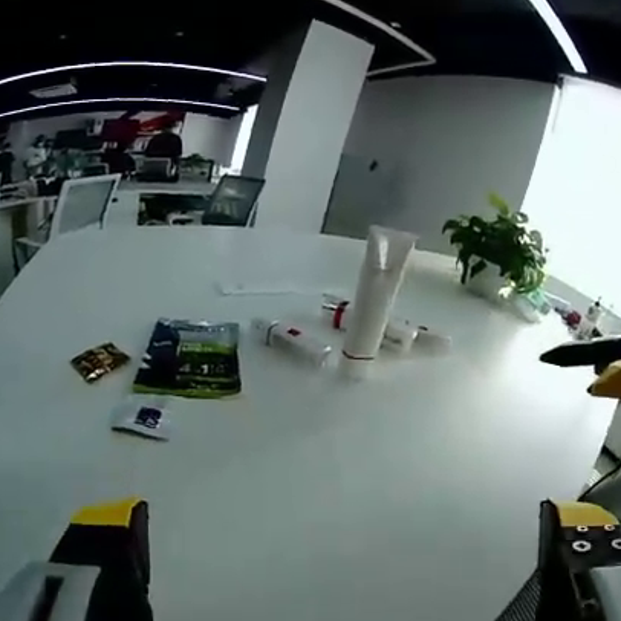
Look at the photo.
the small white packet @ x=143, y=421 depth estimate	25 centimeters
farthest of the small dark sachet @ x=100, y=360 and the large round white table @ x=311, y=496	The small dark sachet
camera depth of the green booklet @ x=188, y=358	34 centimeters
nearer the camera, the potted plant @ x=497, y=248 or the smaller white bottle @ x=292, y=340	The smaller white bottle
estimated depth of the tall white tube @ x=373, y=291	34 centimeters
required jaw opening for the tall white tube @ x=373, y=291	4 centimeters
